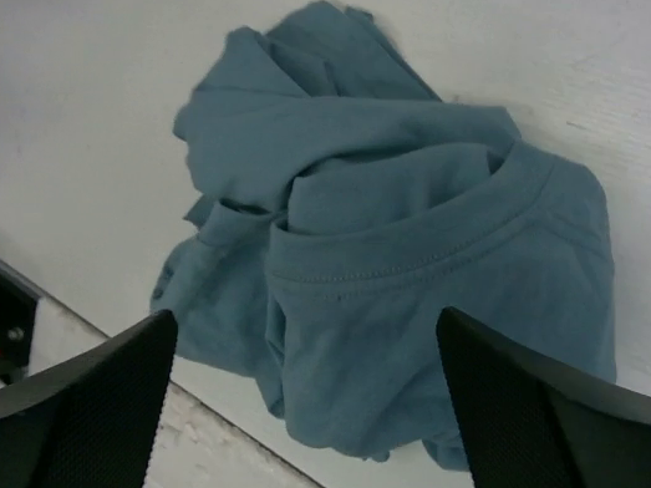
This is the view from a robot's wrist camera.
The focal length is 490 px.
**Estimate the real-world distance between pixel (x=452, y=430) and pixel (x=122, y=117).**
about 33.7 cm

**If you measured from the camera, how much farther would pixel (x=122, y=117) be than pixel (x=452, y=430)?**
about 17.7 cm

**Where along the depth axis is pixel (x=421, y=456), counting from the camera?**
about 30.4 cm

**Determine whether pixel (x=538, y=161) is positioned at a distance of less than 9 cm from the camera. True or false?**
false

